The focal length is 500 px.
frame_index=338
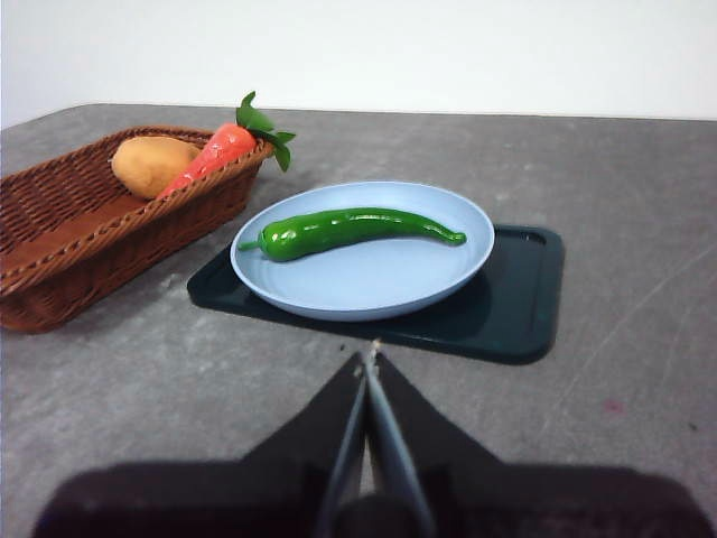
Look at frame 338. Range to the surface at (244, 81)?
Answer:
818 millimetres
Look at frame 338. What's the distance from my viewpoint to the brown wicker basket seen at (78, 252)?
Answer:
330 millimetres
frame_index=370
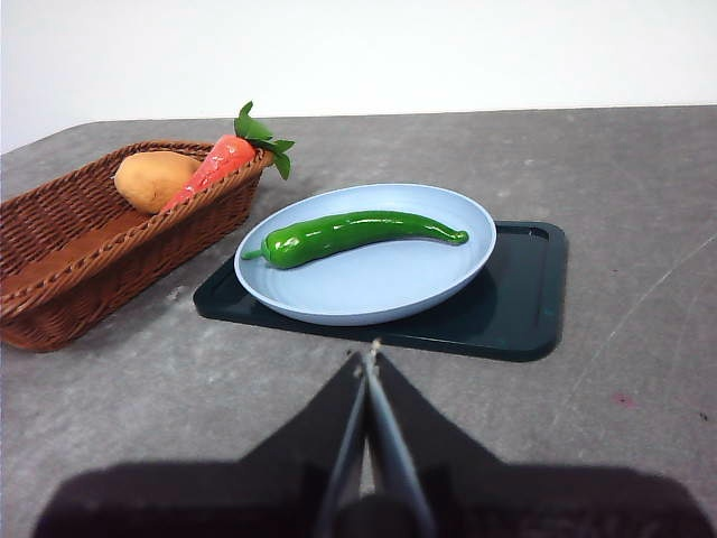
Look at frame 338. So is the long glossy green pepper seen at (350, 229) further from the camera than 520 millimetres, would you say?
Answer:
No
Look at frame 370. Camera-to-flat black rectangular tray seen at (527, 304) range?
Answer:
339 millimetres
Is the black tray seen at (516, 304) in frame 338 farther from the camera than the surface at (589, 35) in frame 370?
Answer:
No
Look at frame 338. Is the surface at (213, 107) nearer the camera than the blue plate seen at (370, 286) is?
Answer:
No
